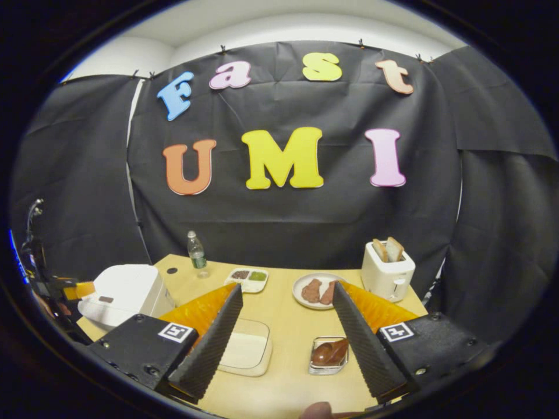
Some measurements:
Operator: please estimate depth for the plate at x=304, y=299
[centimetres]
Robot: 53.5 centimetres
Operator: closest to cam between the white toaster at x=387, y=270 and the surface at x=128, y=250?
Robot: The white toaster at x=387, y=270
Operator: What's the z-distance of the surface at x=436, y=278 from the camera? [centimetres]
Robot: 76.3 centimetres
